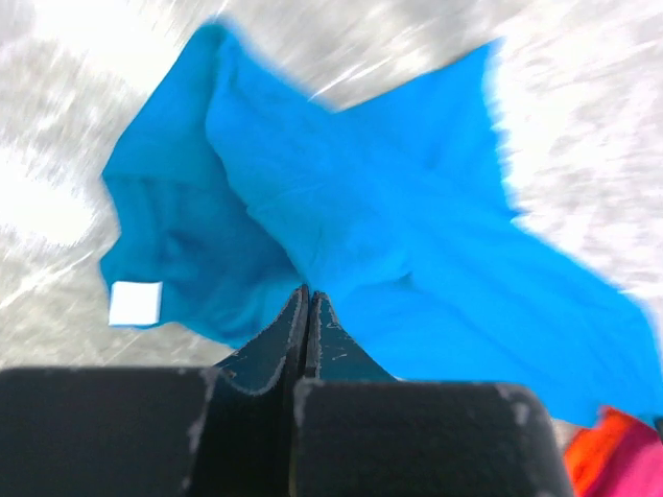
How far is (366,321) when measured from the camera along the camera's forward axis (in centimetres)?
35.0

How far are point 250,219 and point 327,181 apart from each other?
0.194ft

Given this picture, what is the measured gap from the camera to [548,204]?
0.41m

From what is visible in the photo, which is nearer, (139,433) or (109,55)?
(139,433)

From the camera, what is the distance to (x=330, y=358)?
8.5 centimetres

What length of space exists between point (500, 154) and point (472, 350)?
0.20 metres

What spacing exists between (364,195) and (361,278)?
63 mm

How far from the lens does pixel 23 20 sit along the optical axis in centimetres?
20.5

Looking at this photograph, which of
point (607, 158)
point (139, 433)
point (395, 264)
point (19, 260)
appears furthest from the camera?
point (607, 158)

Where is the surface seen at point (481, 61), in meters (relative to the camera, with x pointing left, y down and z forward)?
(-0.119, -0.148, 0.322)

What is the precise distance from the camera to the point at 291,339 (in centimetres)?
9.6

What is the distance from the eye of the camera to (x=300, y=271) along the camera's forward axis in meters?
0.29

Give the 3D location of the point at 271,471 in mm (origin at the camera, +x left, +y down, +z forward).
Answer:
(10, 37, 67)

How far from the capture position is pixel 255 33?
0.25 meters

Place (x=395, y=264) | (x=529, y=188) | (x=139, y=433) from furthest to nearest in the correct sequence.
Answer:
(x=529, y=188), (x=395, y=264), (x=139, y=433)

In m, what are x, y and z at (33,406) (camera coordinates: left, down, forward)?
(0.024, 0.013, 0.032)

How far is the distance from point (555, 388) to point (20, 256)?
57.7 centimetres

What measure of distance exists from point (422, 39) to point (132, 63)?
0.20m

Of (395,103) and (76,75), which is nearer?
(76,75)

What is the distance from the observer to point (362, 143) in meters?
0.30

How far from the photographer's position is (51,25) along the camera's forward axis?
0.21 meters

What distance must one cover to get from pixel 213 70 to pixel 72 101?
7.9 centimetres
